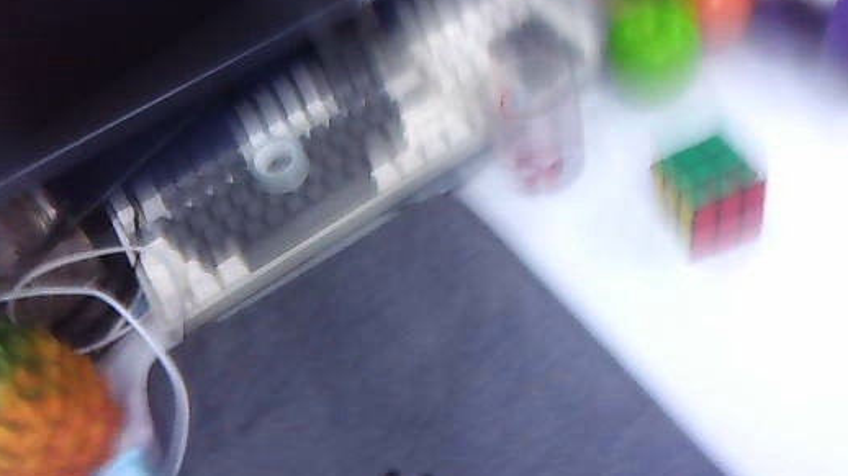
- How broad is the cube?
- 6.3 cm
